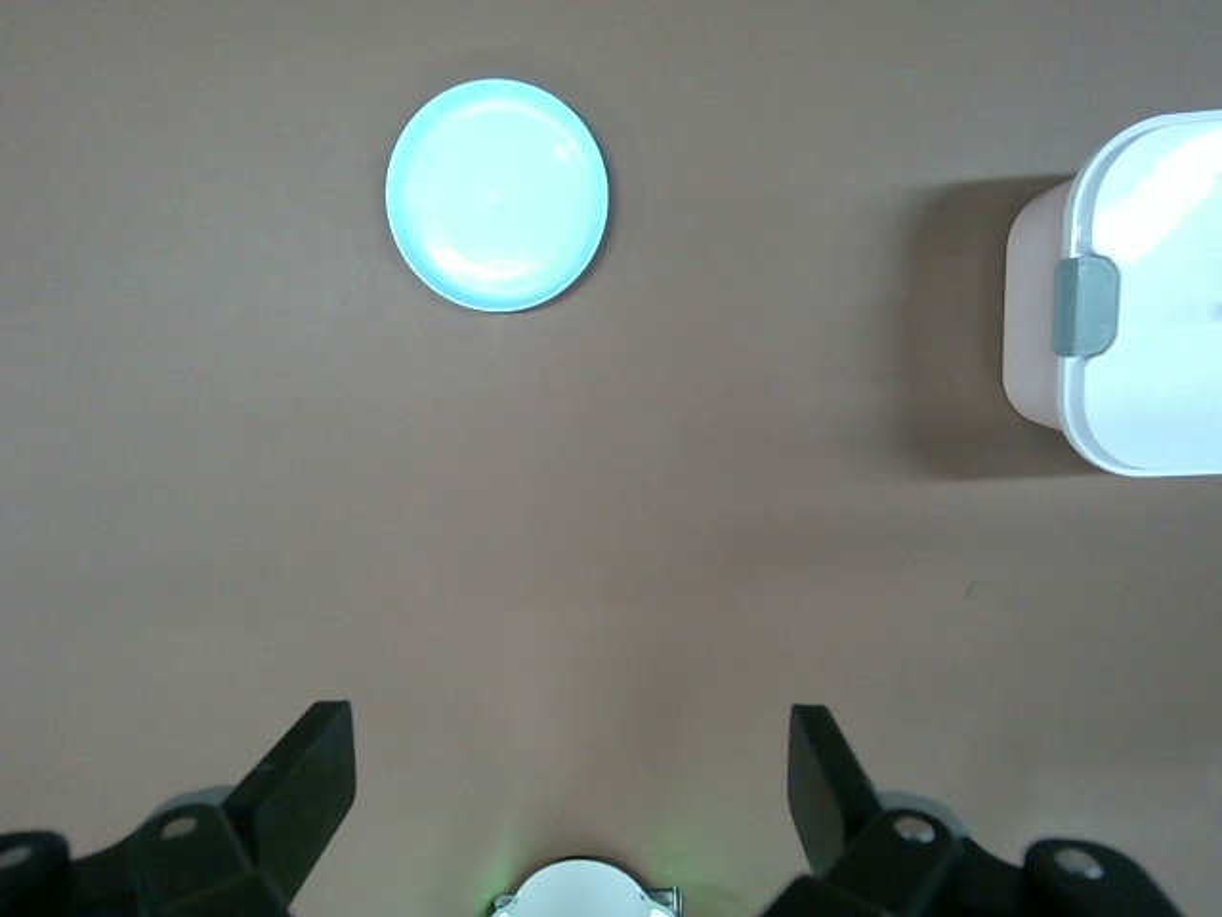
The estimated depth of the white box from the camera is 19in.
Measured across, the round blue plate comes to 7in.
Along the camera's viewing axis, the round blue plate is 24in out.
